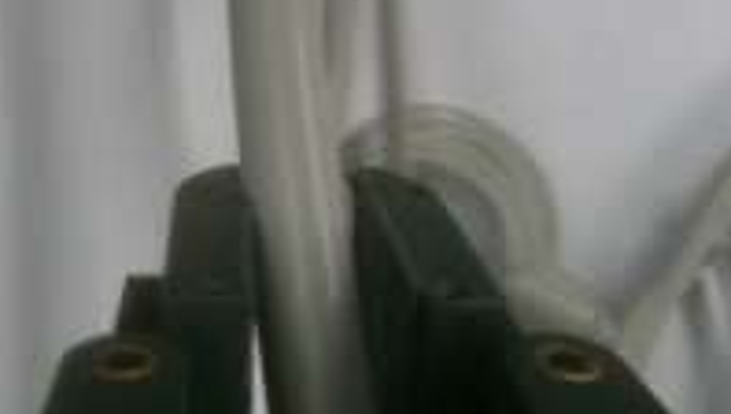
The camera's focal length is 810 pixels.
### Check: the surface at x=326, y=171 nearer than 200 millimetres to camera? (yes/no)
yes

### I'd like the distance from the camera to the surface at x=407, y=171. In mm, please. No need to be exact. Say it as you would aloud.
two hundred thirty-five millimetres

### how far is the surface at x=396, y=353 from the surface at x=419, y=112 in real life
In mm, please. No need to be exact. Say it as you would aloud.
one hundred sixty-five millimetres

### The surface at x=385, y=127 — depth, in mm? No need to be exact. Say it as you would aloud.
two hundred thirty-seven millimetres

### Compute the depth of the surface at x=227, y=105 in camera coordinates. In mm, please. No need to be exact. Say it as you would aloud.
two hundred twenty-six millimetres

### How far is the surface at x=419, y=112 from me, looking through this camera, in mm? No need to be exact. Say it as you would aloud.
two hundred forty-two millimetres

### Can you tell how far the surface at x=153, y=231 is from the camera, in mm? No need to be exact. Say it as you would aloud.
two hundred seven millimetres

